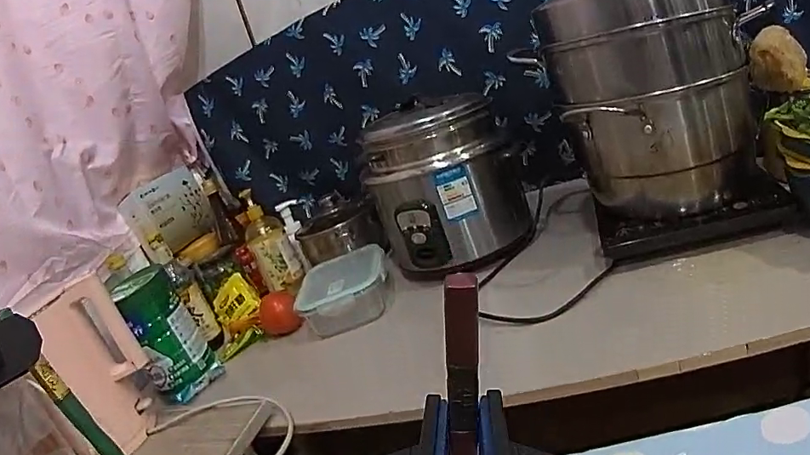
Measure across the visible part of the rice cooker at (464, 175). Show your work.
Physical size ≈ 24.1 cm
Endpoints: (378, 213), (517, 152)
Size in the image = √((517 - 378)² + (213 - 152)²) = 152 px
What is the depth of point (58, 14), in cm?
70.0
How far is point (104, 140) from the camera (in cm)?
85.5
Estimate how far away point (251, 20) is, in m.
1.071
